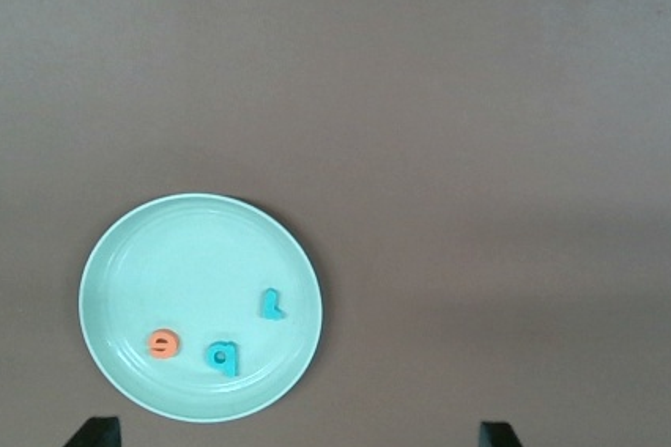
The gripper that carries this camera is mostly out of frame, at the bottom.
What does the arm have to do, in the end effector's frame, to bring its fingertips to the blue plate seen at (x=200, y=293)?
110 millimeters left / 50 millimeters down / 354 millimeters forward.
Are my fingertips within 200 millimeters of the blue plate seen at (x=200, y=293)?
No.
